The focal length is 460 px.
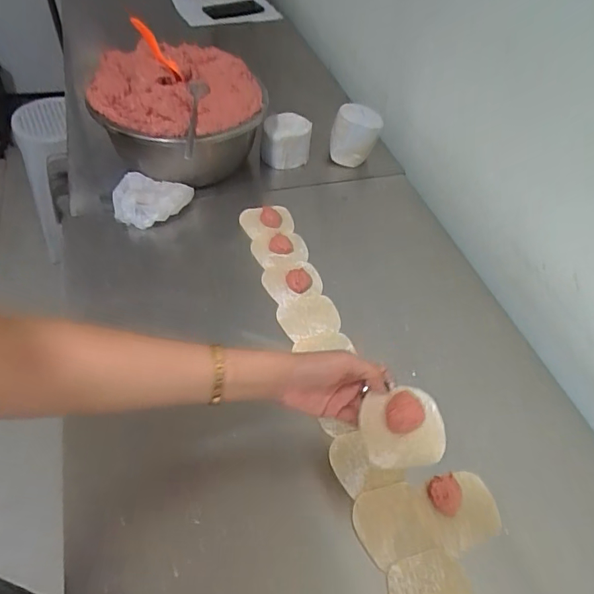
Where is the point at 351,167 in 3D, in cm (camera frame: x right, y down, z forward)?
(10.4, -24.7, 87.7)

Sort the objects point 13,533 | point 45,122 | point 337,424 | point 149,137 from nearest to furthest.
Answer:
point 337,424 → point 149,137 → point 13,533 → point 45,122

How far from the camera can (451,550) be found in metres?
0.466

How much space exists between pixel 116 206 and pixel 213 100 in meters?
0.235

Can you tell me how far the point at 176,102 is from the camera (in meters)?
0.705

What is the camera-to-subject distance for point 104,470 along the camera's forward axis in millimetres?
475

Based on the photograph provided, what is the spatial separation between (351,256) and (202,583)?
529mm

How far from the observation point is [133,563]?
17.37 inches

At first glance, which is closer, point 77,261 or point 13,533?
point 77,261

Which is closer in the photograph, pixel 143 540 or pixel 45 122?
pixel 143 540

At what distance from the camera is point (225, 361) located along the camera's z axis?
1.339 feet

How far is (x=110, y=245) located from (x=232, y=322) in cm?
25.0

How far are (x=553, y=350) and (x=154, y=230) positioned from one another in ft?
2.014

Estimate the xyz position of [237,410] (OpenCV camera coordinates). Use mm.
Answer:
(-70, 133, 538)

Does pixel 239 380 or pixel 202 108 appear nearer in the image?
pixel 239 380

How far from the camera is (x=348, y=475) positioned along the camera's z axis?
1.668ft

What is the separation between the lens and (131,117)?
0.696 m

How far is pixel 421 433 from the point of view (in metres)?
0.446

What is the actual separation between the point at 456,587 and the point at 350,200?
1.881 feet

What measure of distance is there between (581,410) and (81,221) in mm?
783

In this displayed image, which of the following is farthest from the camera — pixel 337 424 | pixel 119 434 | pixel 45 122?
pixel 45 122

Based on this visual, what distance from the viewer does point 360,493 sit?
49.9 centimetres

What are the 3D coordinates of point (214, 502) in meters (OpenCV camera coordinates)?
(-0.092, 0.229, 0.514)
